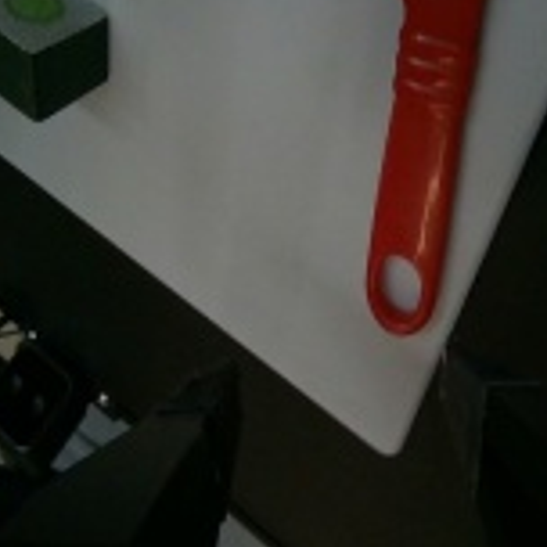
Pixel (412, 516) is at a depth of 0.221 m.
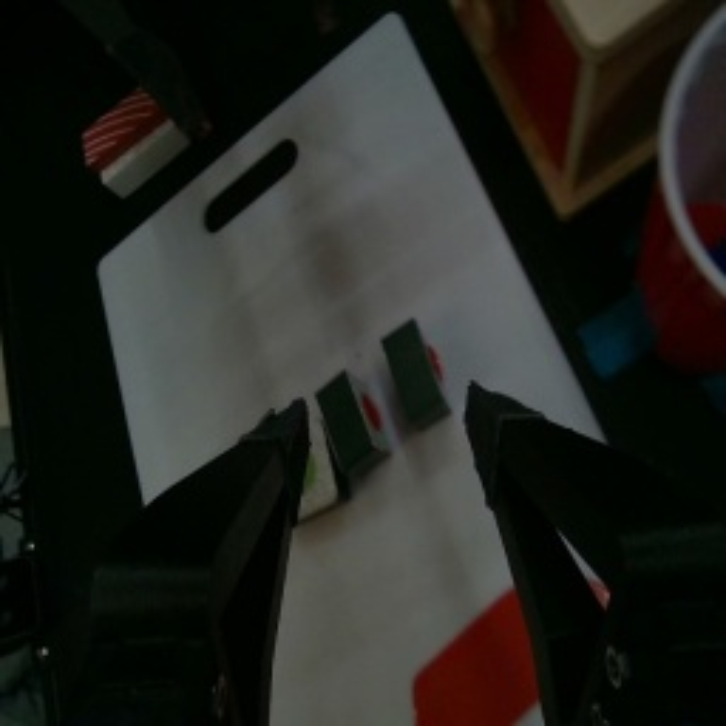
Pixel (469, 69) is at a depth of 0.299 m.
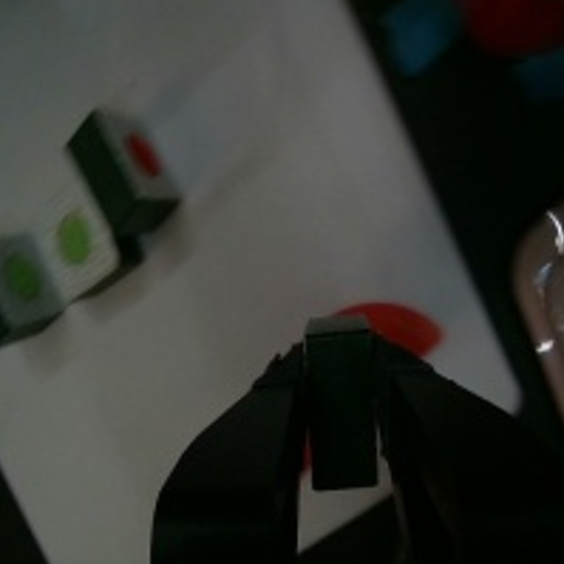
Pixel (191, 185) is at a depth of 0.227 m.
